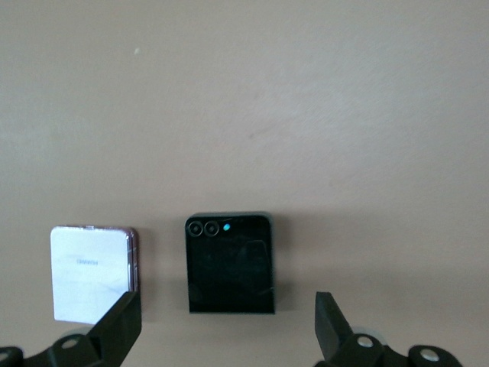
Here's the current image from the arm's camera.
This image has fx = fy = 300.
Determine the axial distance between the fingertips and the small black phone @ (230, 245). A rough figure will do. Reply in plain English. The small black phone @ (230, 245) is 7 cm ahead.
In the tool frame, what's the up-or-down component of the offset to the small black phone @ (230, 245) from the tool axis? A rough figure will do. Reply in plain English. Offset is 1 cm up.
